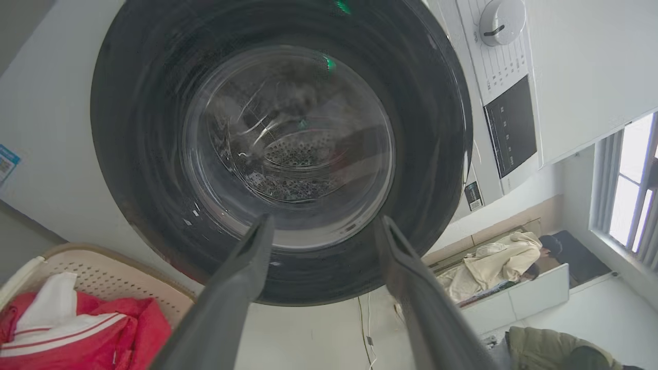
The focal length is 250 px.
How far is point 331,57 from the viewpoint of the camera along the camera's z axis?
28.6cm

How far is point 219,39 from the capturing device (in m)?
0.259

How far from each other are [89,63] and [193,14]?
12.8cm

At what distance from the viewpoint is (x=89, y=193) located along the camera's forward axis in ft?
1.092

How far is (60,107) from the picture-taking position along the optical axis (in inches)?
10.60

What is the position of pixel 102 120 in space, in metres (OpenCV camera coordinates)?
(-0.241, -0.066, 0.259)

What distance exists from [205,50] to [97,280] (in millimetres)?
371

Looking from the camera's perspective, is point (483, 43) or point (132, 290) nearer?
point (483, 43)

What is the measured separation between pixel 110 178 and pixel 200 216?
11.4cm

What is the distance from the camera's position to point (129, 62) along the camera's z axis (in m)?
0.237

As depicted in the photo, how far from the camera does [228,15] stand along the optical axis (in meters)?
0.241

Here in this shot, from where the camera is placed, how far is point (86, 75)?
25.6cm

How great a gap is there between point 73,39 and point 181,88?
0.107m

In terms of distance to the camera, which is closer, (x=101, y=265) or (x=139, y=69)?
(x=139, y=69)

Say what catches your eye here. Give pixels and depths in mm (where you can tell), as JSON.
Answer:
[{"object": "door", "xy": [144, 128], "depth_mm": 283}, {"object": "cream jacket", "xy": [494, 262]}]

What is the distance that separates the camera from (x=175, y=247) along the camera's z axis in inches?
13.65

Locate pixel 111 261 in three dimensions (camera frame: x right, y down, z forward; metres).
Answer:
(-0.317, 0.115, 0.356)
